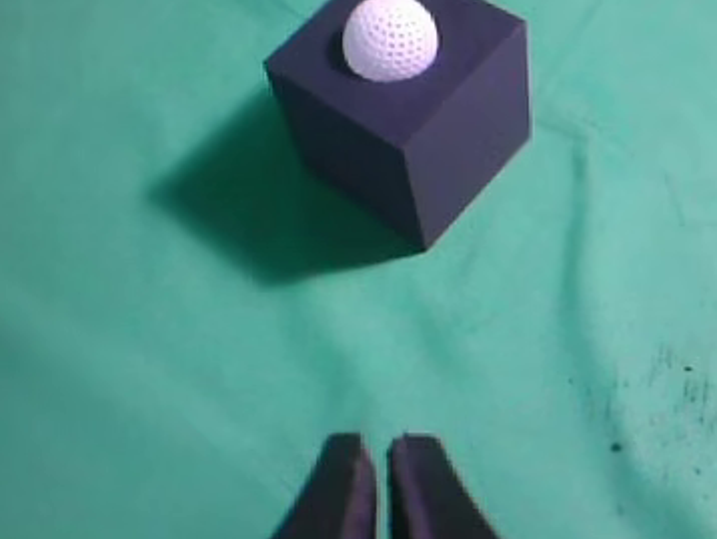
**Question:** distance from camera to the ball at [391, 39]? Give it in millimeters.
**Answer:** 398 millimeters

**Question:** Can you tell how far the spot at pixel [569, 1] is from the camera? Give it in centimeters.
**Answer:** 51.3 centimeters

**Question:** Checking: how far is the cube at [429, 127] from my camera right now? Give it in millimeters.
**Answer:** 392 millimeters

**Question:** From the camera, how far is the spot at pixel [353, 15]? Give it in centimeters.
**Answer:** 40.9 centimeters

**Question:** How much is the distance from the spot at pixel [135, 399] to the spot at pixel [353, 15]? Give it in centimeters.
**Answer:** 19.4 centimeters

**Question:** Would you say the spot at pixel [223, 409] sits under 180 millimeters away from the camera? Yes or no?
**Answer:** no

